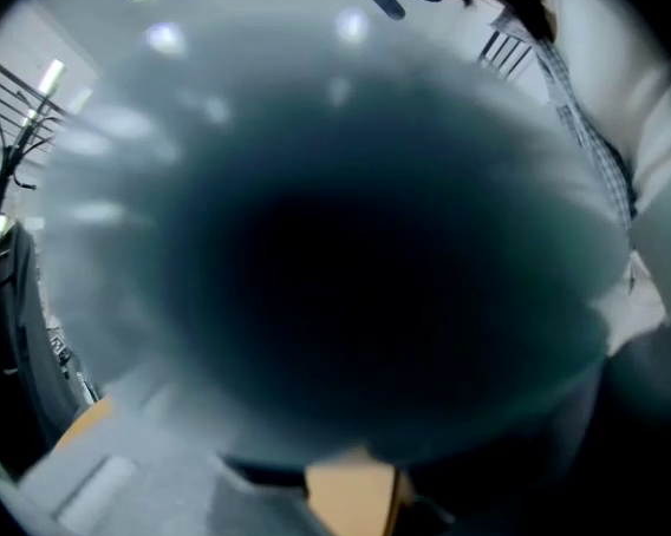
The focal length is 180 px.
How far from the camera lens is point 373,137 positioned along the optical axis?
47 mm

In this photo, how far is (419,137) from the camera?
44 mm

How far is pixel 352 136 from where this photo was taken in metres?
0.048

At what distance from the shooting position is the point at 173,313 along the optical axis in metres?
0.060

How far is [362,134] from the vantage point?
0.047m

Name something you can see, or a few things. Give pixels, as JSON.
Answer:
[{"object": "dark blurred mass", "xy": [378, 272]}]
